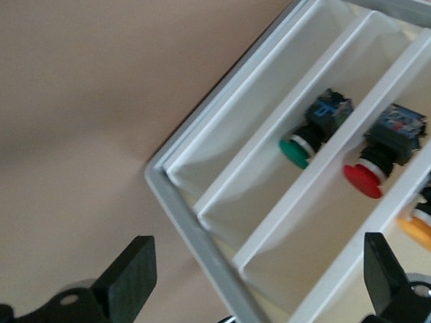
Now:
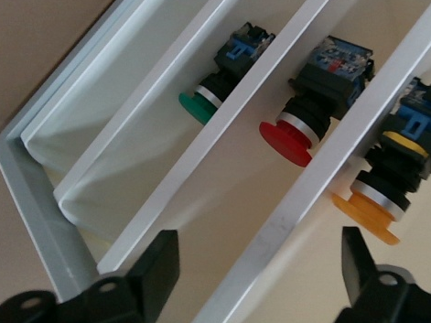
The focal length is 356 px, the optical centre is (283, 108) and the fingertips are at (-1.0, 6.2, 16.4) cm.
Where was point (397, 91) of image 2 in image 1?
out of view
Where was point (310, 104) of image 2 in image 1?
[380, 154]
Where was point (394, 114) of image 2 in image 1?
out of view
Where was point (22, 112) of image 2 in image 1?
[164, 148]
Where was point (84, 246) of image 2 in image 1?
[216, 246]
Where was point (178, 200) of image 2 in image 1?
[287, 219]
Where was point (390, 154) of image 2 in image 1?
out of view
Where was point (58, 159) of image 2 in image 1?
[186, 184]
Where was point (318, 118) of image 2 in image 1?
[386, 164]
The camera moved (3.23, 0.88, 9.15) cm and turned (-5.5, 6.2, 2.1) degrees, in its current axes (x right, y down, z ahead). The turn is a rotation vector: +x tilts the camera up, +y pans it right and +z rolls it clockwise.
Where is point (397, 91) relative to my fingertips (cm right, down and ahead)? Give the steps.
In image 1: out of view, so can't triangulate
Estimated depth ≈ 16.2 cm
Right of the camera = (x − centre x) × depth ÷ focal length = (397 − 283) × 16.2 ÷ 356 = 5.2 cm
Down from the camera = (y − centre y) × depth ÷ focal length = (91 − 108) × 16.2 ÷ 356 = -0.8 cm
Offset = (right, down, depth) − fingertips = (5.2, -0.8, 16.2) − (-1.0, 6.2, 16.4) = (6.2, -7.0, -0.2) cm
Between the fingers? no
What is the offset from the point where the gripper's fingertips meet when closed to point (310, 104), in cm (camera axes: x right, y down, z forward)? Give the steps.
In image 1: (380, 154)
Lens distortion: small
Without the rotation = (380, 154) rotated by (5.5, -6.2, -2.1) degrees = (340, 116)
Shift in x = 340 − 310 = 30 px
Pixels from centre = 340 − 283 = 57 px
Depth = (focal length × move right − pixels from centre × move ahead) ÷ shift = (356 × 3.23 − 57 × 9.15) ÷ 30 = (1149.88 − 521.55) ÷ 30 = 628.33 ÷ 30 = 20.9 cm
Right of the camera = (x − centre x) × depth ÷ focal length = (310 − 283) × 20.9 ÷ 356 = 1.6 cm
Down from the camera = (y − centre y) × depth ÷ focal length = (104 − 108) × 20.9 ÷ 356 = -0.2 cm
Offset = (right, down, depth) − fingertips = (1.6, -0.2, 20.9) − (-1.0, 6.2, 16.4) = (2.6, -6.4, 4.5) cm
Between the fingers? no
